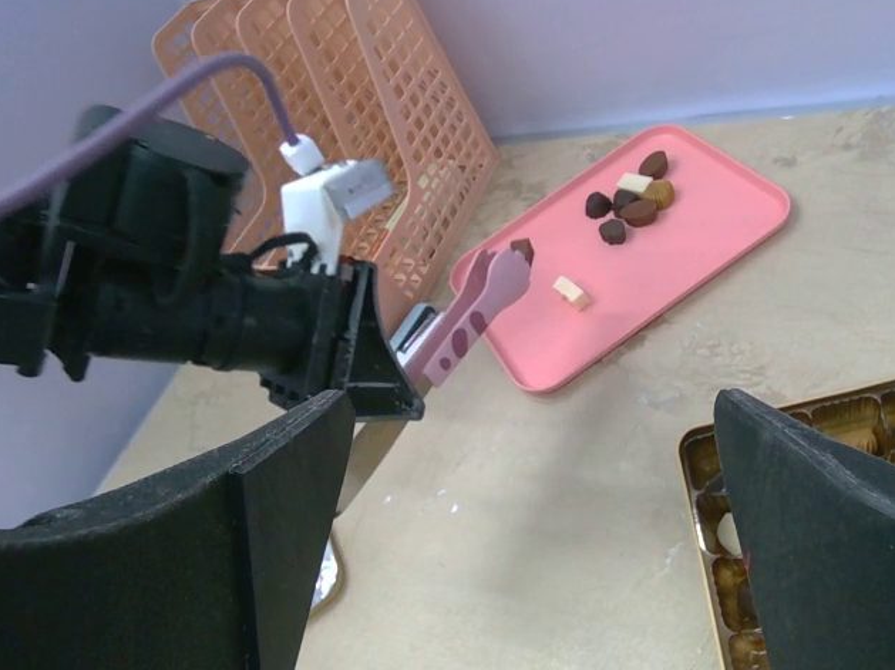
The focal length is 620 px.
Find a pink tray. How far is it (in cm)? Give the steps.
Pixel: (549, 339)
Opposite edges: (487, 338), (737, 162)
Apparent size = √((737 − 487)² + (338 − 162)²) = 306 px
Actual size ≈ 30.5 cm
Depth = focal length × actual size / apparent size = 620 × 30.5 / 306 = 61.8 cm
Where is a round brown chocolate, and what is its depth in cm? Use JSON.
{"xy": [638, 214], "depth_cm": 61.7}
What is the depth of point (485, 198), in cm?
75.1
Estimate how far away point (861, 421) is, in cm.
40.1
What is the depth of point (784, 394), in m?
0.472
